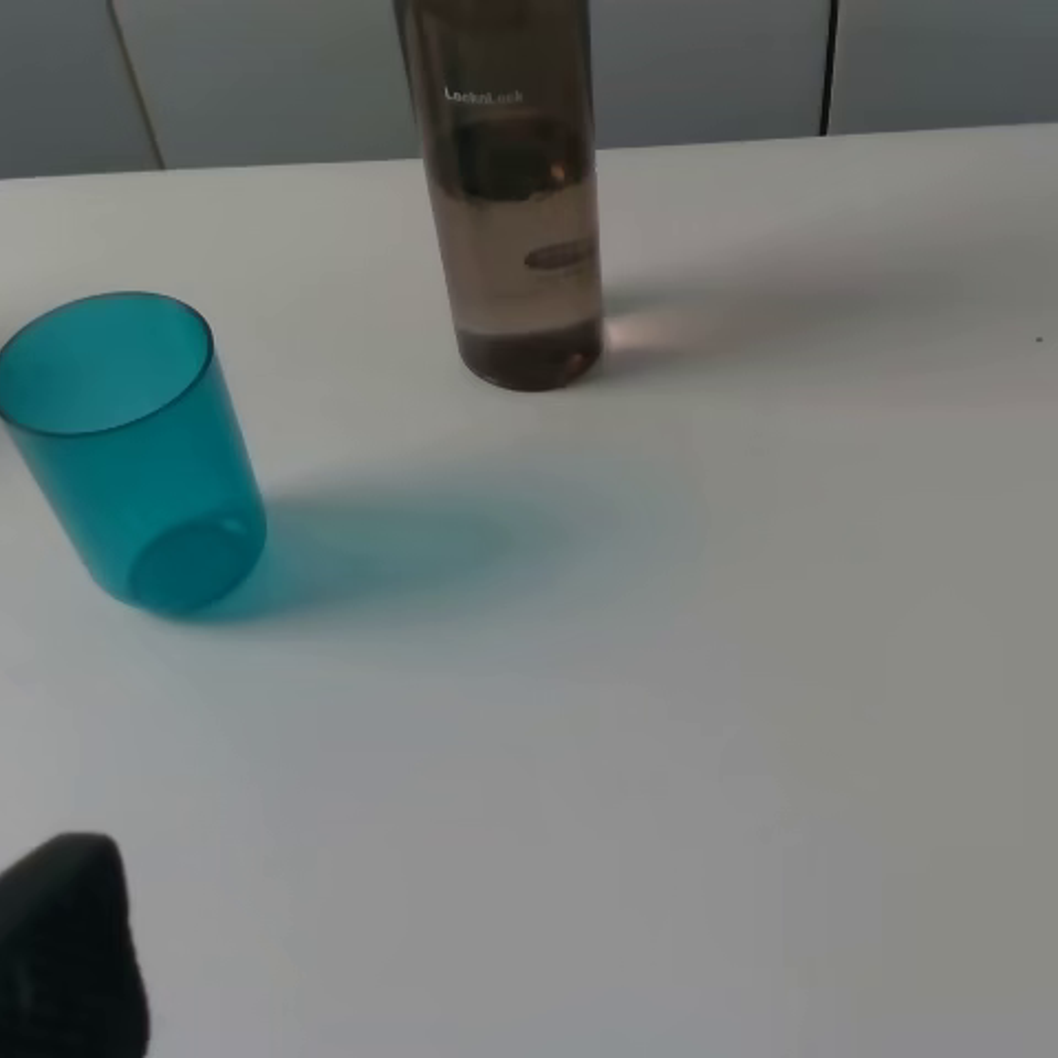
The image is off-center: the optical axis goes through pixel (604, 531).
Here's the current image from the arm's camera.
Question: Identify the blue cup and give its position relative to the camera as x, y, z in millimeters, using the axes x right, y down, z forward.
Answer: -165, -47, 449

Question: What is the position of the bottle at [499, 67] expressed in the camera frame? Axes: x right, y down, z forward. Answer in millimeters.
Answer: -33, -148, 429

